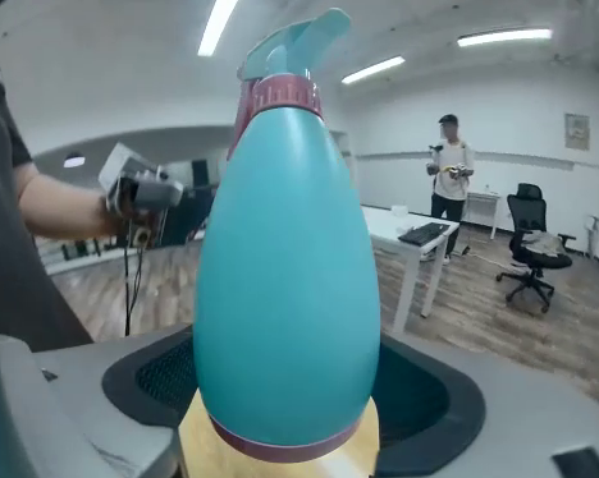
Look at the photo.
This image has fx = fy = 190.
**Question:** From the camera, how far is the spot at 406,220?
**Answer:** From where the picture was taken, the spot at 406,220 is about 1.33 m away.

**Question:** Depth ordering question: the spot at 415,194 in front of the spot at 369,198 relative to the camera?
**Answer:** Yep.

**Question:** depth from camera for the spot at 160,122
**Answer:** The distance between the lens and the spot at 160,122 is 2.89 m.

